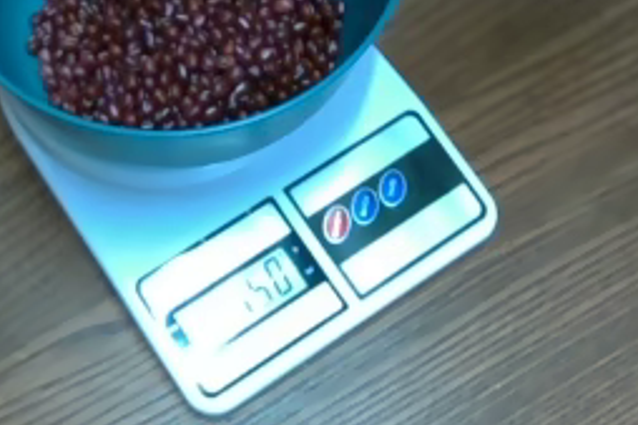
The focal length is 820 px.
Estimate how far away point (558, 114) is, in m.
0.372
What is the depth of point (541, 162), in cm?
36.5
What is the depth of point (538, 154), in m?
0.366
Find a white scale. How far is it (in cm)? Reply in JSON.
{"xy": [259, 250], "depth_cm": 33.3}
